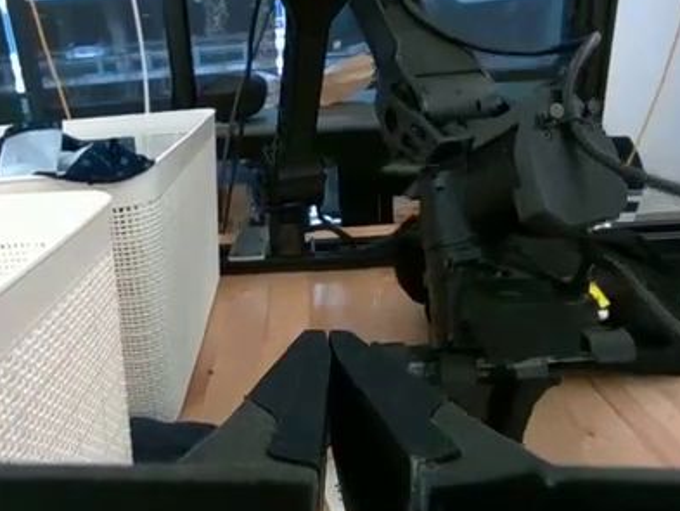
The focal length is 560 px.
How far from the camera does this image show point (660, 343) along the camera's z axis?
0.518 metres

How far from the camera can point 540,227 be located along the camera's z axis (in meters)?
0.312

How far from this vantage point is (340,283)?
2.417 ft

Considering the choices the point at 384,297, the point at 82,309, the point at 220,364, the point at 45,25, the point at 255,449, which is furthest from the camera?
the point at 45,25

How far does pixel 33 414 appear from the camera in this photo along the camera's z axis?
19.8 cm

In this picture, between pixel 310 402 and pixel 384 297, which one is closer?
pixel 310 402

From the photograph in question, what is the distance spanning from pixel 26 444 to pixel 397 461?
0.186m

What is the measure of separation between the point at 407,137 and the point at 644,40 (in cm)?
307.1

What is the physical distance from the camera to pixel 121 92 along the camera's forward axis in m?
2.985

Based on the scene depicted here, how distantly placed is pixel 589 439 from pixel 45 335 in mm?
399

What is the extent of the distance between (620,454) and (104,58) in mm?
3150

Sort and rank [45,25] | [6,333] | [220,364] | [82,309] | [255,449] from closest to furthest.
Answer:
[255,449] < [6,333] < [82,309] < [220,364] < [45,25]

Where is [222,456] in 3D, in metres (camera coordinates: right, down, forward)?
(-0.013, 0.022, 0.059)

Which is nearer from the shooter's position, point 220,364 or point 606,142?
point 606,142

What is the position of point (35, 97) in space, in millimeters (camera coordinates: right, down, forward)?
(-1677, -871, 2890)

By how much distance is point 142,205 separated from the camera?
36.3 cm

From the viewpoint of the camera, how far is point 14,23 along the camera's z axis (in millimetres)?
2771

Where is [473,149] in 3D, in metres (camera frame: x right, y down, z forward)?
(0.079, -0.064, 0.356)

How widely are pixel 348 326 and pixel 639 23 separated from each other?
9.663ft

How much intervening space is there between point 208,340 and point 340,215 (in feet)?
1.847

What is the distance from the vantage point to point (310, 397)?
76 millimetres

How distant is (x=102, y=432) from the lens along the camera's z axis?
27.8 cm
